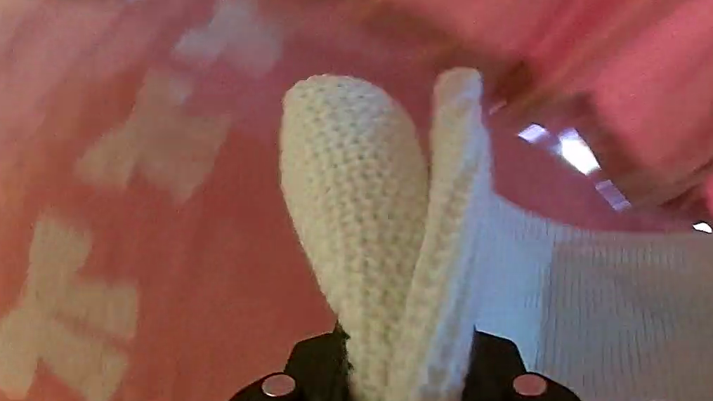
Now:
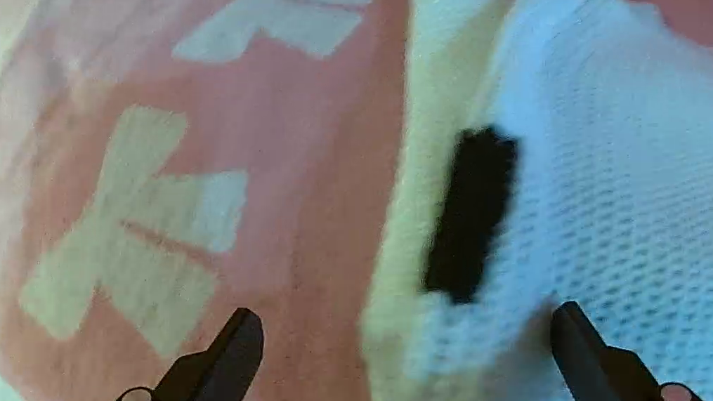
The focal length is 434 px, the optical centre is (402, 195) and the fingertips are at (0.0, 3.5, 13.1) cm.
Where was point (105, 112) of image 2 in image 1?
[24, 211]
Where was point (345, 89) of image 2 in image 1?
[199, 227]
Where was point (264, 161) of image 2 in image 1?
[150, 279]
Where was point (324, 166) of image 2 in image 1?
[187, 286]
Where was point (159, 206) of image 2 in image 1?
[79, 303]
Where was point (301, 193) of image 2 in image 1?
[173, 304]
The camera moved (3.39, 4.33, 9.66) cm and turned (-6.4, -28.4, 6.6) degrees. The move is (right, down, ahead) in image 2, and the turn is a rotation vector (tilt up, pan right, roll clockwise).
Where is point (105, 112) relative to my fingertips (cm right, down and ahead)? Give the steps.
Same point in image 1: (24, 211)
Lens distortion: too large to triangulate
Depth by eye ≈ 16.8 cm
Right of the camera ≈ -14.1 cm
Down from the camera ≈ -3.9 cm
Offset = (right, down, depth) - fingertips = (-14.1, -3.9, 16.8) - (0.0, 3.5, 13.1) = (-14.1, -7.4, 3.7) cm
Between the fingers? no
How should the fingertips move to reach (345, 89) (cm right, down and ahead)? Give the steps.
Same point in image 1: (199, 227)
Lens distortion: too large to triangulate
Depth by eye ≈ 18.3 cm
Right of the camera ≈ -2.5 cm
Down from the camera ≈ -4.6 cm
Offset = (right, down, depth) - fingertips = (-2.5, -4.6, 18.3) - (0.0, 3.5, 13.1) = (-2.5, -8.1, 5.2) cm
Between the fingers? no
